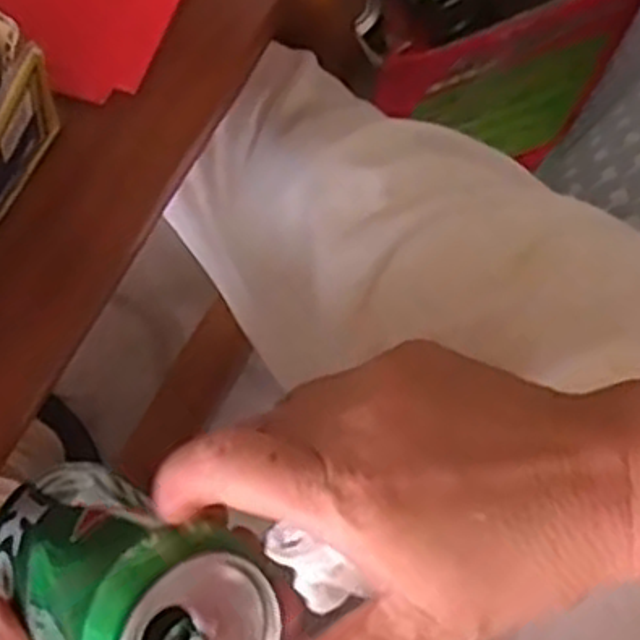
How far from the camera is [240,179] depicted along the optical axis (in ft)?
1.46

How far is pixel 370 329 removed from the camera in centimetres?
38.7

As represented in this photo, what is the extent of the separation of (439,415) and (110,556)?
115mm

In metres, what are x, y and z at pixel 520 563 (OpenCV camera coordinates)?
(0.053, 0.064, 0.281)

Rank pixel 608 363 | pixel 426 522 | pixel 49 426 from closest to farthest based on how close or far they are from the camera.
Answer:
pixel 426 522 → pixel 608 363 → pixel 49 426

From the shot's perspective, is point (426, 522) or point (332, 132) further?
point (332, 132)

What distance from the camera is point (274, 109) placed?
1.487ft

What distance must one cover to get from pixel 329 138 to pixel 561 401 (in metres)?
0.17

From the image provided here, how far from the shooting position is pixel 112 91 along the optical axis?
1.207 feet

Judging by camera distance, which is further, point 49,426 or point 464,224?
point 49,426

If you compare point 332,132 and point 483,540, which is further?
point 332,132

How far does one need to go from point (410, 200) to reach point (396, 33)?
0.56m

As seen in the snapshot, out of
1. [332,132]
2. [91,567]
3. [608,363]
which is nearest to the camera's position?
[91,567]

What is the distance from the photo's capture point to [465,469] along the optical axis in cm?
28.3

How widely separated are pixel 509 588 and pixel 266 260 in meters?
0.19

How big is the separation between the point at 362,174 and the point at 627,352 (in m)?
0.12

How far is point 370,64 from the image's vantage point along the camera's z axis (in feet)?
2.03

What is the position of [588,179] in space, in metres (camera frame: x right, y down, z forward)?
(0.127, -0.067, 0.494)

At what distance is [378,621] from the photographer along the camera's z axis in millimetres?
294

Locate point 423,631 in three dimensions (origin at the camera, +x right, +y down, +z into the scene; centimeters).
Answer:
(2.8, 8.5, 29.2)

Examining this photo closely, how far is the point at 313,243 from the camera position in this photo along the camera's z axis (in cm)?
39.0

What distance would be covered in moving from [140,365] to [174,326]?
0.04 metres

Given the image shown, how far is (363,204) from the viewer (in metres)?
0.39
